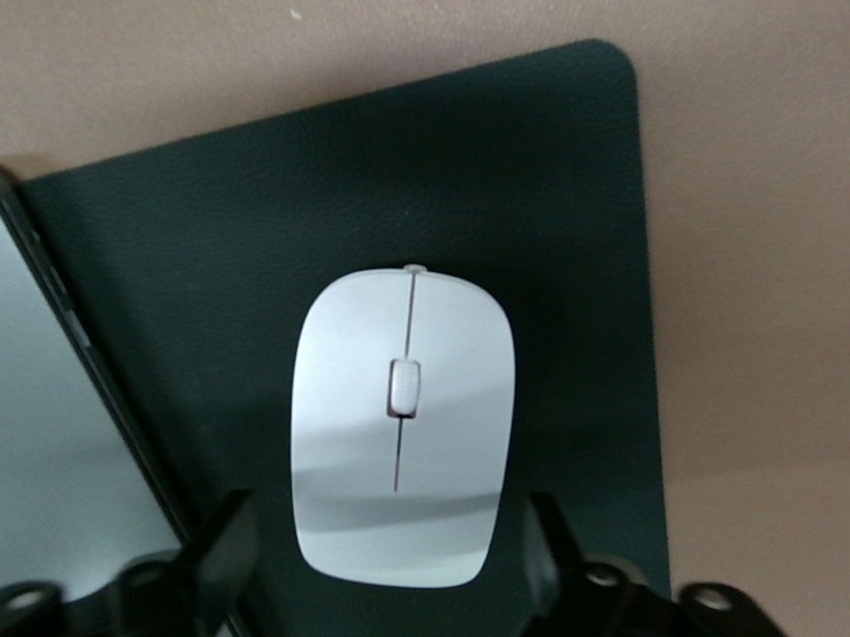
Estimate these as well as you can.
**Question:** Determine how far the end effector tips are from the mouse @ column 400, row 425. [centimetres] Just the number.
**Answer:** 3

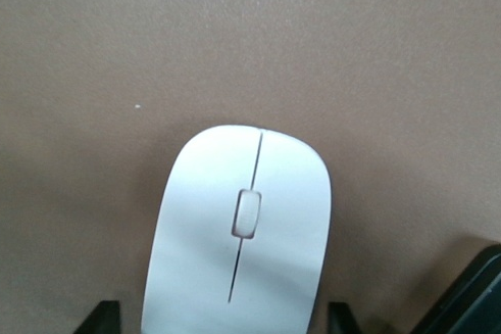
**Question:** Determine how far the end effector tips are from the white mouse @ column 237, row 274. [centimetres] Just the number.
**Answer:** 4

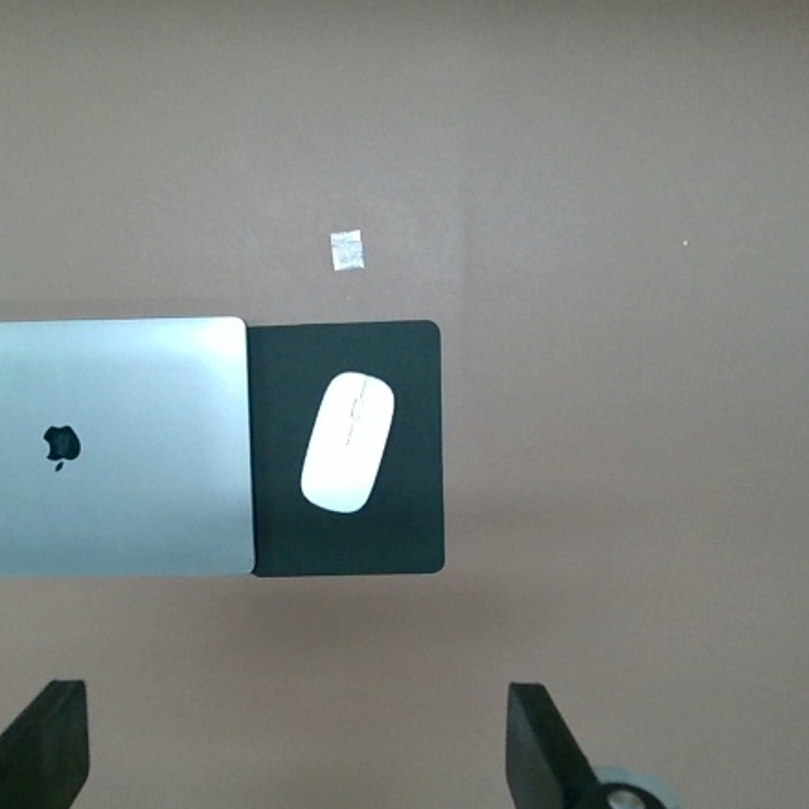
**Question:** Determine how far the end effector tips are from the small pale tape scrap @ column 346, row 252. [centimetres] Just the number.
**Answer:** 45

